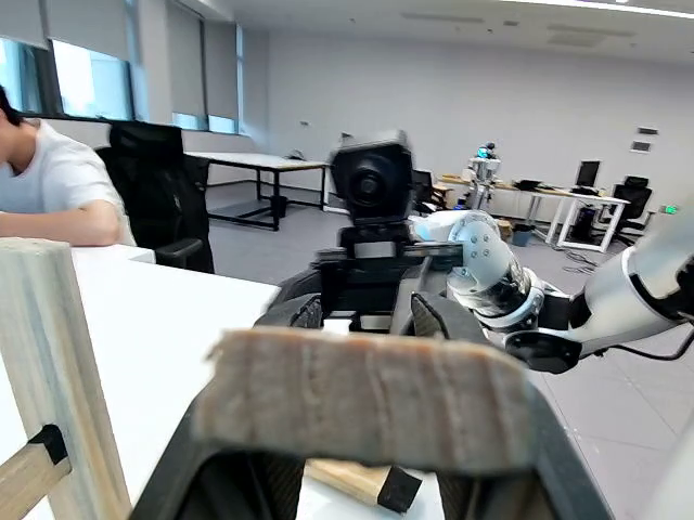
1. between pixel [229, 339] and pixel [91, 450] which is further from camera
Reply in plain English.
It would be pixel [91, 450].
2. between pixel [540, 304] and pixel [93, 198] which is further from camera
Reply in plain English.
It would be pixel [93, 198].
3. between pixel [638, 283] and pixel [421, 267] which is further from camera
Reply in plain English.
It would be pixel [638, 283].
4. Distance between pixel [93, 198] and pixel [540, 304] please
(in centimeters) Reply in plain English.
approx 93.4 cm
5. What's the camera depth reading for pixel [95, 205]? (in centimeters) Reply in plain English.
It's 75.2 cm away.
